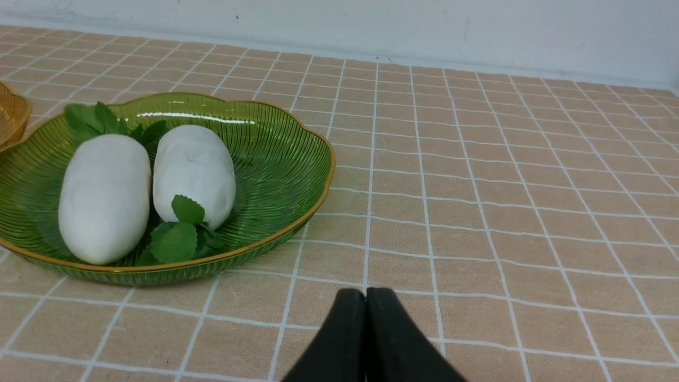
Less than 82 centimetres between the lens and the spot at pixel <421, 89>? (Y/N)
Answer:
Y
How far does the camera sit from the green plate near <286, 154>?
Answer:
Judging by eye, the green plate near <286, 154> is 44 centimetres from the camera.
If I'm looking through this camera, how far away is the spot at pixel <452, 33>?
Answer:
The spot at pixel <452, 33> sits 71 centimetres from the camera.
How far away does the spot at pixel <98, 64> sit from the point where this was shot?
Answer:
The distance between the lens and the spot at pixel <98, 64> is 62 centimetres.
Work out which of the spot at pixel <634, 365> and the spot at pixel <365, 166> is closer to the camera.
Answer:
Of the spot at pixel <634, 365> and the spot at pixel <365, 166>, the camera is closer to the spot at pixel <634, 365>.
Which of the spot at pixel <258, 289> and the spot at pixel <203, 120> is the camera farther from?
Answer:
Between the spot at pixel <258, 289> and the spot at pixel <203, 120>, the more distant from the lens is the spot at pixel <203, 120>.
